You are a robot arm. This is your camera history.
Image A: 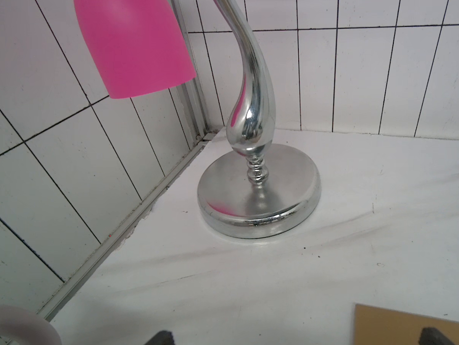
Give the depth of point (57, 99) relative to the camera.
33.0 cm
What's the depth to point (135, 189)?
42.1 cm
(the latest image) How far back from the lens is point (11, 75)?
29.6 cm
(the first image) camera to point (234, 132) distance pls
28.2 cm
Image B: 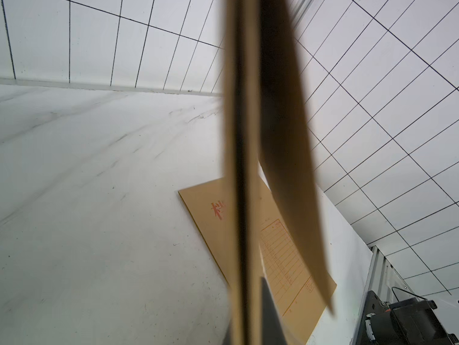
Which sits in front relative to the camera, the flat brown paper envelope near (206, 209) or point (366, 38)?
the flat brown paper envelope near (206, 209)
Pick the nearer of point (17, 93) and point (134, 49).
point (17, 93)
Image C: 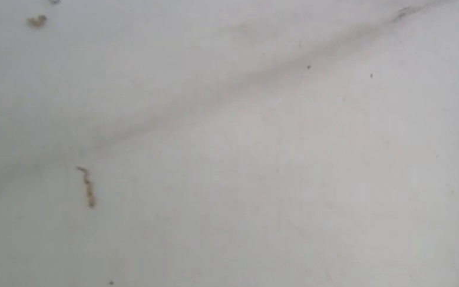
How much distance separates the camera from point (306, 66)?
12.4 cm
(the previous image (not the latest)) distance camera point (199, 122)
57.3 cm
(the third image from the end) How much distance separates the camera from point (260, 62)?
25.9 cm
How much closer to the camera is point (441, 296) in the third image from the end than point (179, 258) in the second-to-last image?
16.6 cm
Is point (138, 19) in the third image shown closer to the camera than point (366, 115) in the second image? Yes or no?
yes
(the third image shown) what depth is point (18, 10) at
10.7 cm
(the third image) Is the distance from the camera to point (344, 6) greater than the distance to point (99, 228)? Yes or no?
yes
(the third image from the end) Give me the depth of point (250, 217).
27.1 cm
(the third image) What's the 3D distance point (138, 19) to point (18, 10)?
2.7 cm
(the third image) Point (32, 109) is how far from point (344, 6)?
9.7 cm
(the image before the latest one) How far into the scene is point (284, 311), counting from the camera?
36.4 cm
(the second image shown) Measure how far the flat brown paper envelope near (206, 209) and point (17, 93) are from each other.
36.1 cm
